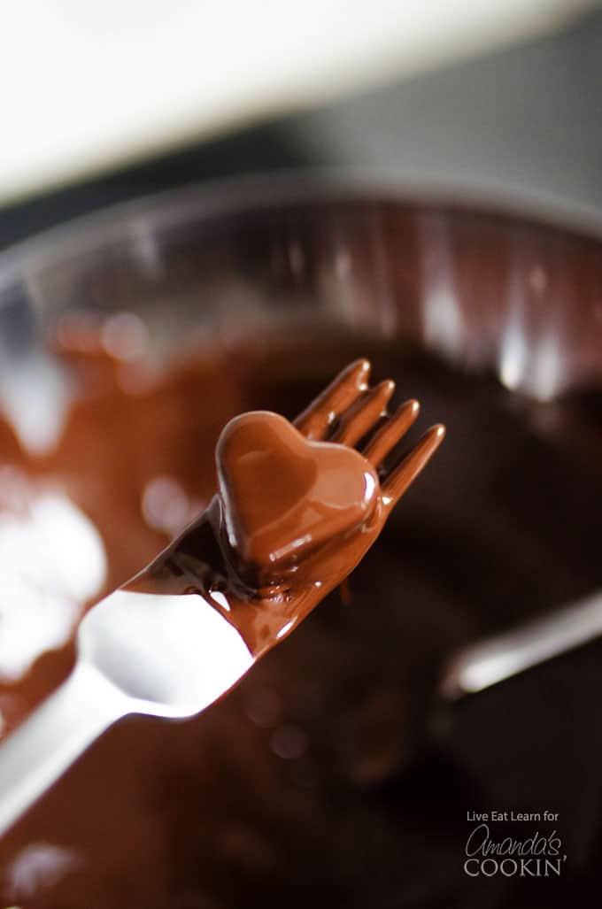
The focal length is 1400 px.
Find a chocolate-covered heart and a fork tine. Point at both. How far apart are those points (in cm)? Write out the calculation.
Chocolate-covered heart: at (289, 489), depth ≈ 24.4 cm
Fork tine: at (412, 465), depth ≈ 26.5 cm
Gap in the image plane ≈ 2.4 cm
Depth gap = 26.5 − 24.4 = 2.1 cm
Straight-line distance = √(gap in the image plane² + depth gap²) = √(2.4² + 2.1²) = 3.2 cm
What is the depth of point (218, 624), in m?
0.256
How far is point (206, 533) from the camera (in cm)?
26.1
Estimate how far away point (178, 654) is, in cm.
25.9
